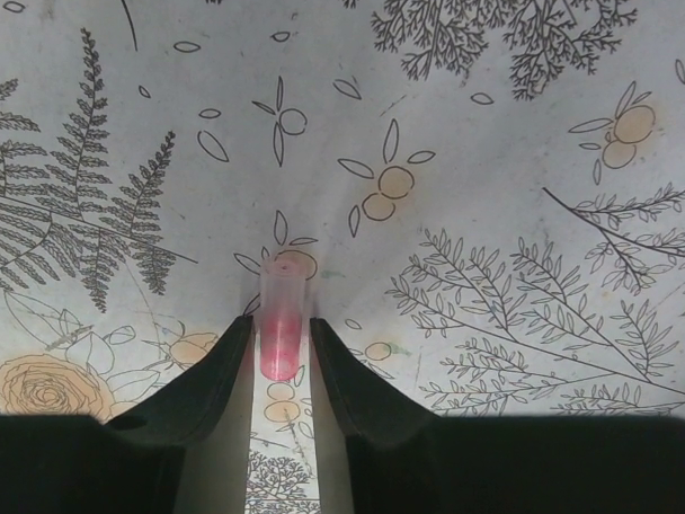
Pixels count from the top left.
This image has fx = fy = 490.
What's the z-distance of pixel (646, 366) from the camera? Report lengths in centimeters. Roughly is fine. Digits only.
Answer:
18
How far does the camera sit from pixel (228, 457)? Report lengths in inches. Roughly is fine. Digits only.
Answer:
3
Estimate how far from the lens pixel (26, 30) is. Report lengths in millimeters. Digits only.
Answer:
100
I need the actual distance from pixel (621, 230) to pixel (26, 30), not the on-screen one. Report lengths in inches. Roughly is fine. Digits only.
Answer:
6
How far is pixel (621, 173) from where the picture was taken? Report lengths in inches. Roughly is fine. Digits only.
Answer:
5
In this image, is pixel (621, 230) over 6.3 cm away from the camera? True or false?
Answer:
True.
